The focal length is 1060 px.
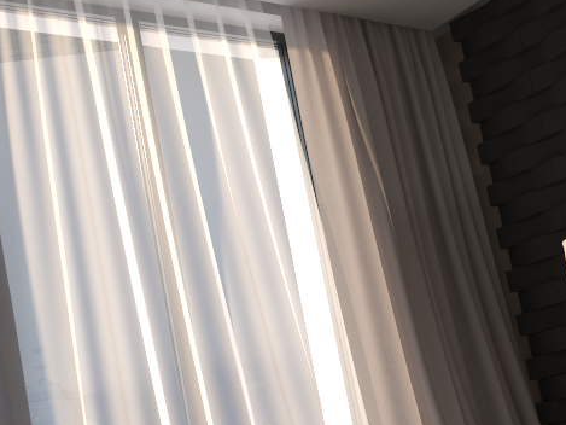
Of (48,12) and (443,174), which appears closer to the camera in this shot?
(48,12)

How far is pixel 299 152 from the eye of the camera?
434 cm

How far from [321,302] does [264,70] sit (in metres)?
0.98

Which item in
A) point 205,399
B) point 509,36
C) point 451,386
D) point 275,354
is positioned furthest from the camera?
point 509,36

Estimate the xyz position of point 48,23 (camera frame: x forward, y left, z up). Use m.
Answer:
(3.66, 0.80, 0.64)

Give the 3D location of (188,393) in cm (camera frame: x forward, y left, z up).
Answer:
(359, 32, -61)

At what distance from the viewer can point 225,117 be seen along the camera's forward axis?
4.12 m

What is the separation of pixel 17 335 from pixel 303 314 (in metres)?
1.25

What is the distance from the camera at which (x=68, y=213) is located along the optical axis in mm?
3547

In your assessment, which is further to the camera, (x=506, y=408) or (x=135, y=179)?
(x=506, y=408)

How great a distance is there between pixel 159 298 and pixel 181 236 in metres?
0.29

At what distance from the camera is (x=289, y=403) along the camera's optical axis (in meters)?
3.94

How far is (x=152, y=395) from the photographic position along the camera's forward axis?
3.48 m

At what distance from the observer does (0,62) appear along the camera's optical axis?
350 cm

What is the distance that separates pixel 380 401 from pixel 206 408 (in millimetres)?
891

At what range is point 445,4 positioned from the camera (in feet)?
15.7

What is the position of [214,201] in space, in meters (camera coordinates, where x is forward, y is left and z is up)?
(3.97, 0.26, 0.04)

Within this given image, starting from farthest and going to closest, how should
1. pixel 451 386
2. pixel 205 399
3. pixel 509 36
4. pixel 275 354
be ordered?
pixel 509 36
pixel 451 386
pixel 275 354
pixel 205 399

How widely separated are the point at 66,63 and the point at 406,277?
1.68 m

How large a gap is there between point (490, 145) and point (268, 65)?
1.14 m

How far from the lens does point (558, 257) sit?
453 centimetres

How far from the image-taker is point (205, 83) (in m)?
4.05

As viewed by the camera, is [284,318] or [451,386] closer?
[284,318]
